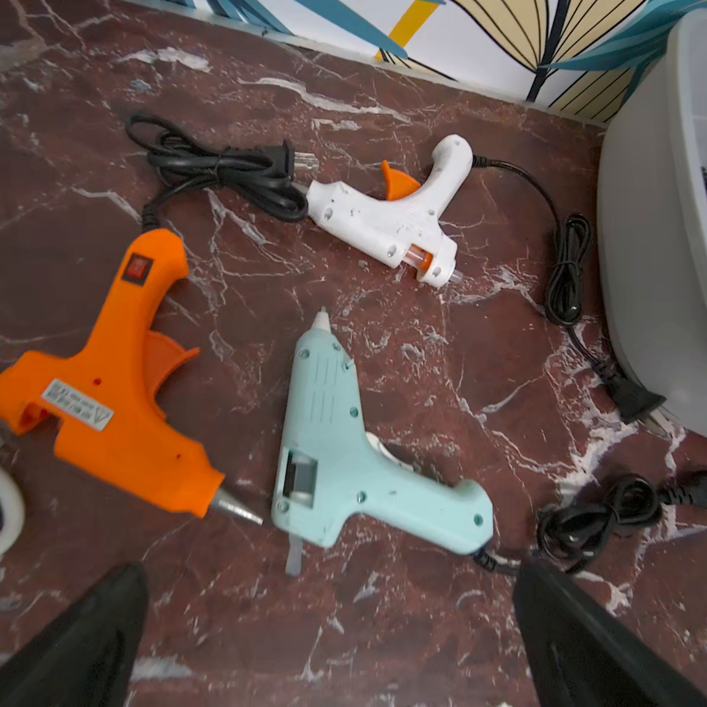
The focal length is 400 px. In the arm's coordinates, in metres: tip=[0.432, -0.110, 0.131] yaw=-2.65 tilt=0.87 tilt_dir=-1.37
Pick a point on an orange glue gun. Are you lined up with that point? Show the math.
Orange glue gun: at (93, 389)
Going straight down, the gripper lands at: (258, 542)
Gap right in the picture ~ -0.079 m
Gap up in the picture ~ 0.062 m
Picture right, in the arm's axes = (cos(yaw), sin(yaw)) = (cos(-2.65), sin(-2.65)) = (-0.882, -0.472)
Picture up, in the arm's axes = (-sin(yaw), cos(yaw)) = (0.472, -0.882)
Move = gap right * picture right + gap up * picture up = -0.079 * (-0.882, -0.472) + 0.062 * (0.472, -0.882) = (0.099, -0.017) m
Goal = tip + move = (0.432, -0.110) + (0.099, -0.017) = (0.531, -0.127) m
Length of the move = sqrt(0.099**2 + (-0.017)**2) = 0.100 m
Lined up (within 0.02 m)? 0.100 >= 0.02, so no
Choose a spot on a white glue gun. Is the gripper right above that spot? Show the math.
White glue gun: at (392, 229)
Going straight down, the gripper lands at: (258, 542)
Gap right in the picture ~ 0.069 m
Gap up in the picture ~ 0.167 m
Picture right, in the arm's axes = (cos(yaw), sin(yaw)) = (cos(-2.65), sin(-2.65)) = (-0.882, -0.472)
Picture up, in the arm's axes = (-sin(yaw), cos(yaw)) = (0.472, -0.882)
Move = gap right * picture right + gap up * picture up = 0.069 * (-0.882, -0.472) + 0.167 * (0.472, -0.882) = (0.018, -0.180) m
Goal = tip + move = (0.432, -0.110) + (0.018, -0.180) = (0.450, -0.290) m
Length of the move = sqrt(0.018**2 + (-0.180)**2) = 0.181 m
Lined up (within 0.02 m)? 0.181 >= 0.02, so no
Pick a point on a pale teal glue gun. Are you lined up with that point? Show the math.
Pale teal glue gun: at (341, 477)
Going straight down, the gripper lands at: (258, 542)
Gap right in the picture ~ 0.034 m
Gap up in the picture ~ 0.028 m
Picture right, in the arm's axes = (cos(yaw), sin(yaw)) = (cos(-2.65), sin(-2.65)) = (-0.882, -0.472)
Picture up, in the arm's axes = (-sin(yaw), cos(yaw)) = (0.472, -0.882)
Move = gap right * picture right + gap up * picture up = 0.034 * (-0.882, -0.472) + 0.028 * (0.472, -0.882) = (-0.017, -0.041) m
Goal = tip + move = (0.432, -0.110) + (-0.017, -0.041) = (0.415, -0.151) m
Length of the move = sqrt((-0.017)**2 + (-0.041)**2) = 0.044 m
Lined up (within 0.02 m)? 0.044 >= 0.02, so no
